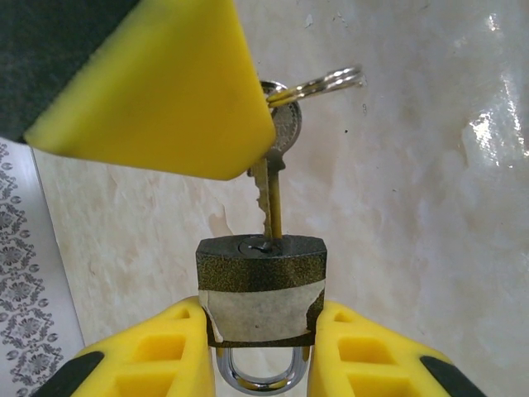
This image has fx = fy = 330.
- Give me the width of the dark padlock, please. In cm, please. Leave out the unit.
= 3.1
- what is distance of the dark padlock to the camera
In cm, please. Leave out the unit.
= 7.7
